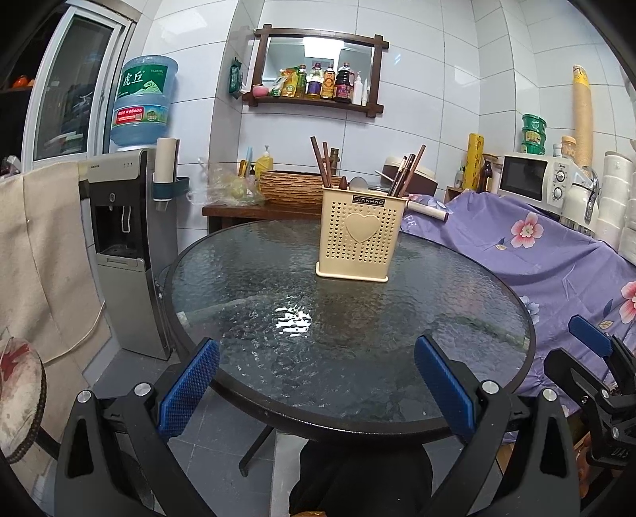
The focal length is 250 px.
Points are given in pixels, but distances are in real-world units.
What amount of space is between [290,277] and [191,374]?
344 mm

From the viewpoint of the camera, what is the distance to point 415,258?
582mm

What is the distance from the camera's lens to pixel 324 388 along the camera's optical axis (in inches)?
8.38

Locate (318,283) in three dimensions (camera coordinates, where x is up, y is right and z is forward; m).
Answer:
(-0.027, 0.003, 0.412)

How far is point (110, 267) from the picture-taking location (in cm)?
74.8

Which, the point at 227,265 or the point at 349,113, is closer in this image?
the point at 227,265

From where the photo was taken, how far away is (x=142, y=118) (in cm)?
60.1

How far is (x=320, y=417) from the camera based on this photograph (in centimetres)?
17.7

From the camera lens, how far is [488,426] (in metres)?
0.047

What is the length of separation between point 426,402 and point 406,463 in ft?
0.289

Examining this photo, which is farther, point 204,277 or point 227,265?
point 227,265

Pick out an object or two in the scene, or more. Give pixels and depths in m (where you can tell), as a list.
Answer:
- utensil holder (358,235): 0.400 m
- glass bench (254,302)

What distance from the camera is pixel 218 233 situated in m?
0.616

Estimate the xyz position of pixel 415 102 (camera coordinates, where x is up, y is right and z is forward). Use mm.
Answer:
(977, 580, 1121)

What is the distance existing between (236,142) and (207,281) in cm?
111.1

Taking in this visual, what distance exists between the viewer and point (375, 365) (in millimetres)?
246

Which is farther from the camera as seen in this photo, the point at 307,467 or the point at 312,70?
the point at 312,70

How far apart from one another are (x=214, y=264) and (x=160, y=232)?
0.624 metres
